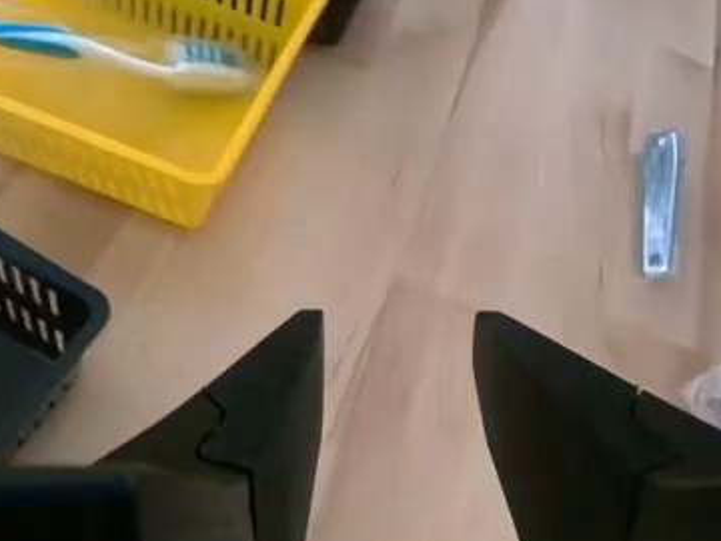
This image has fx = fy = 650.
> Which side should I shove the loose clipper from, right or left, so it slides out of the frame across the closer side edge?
left
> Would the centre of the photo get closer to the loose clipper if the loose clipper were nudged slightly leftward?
yes
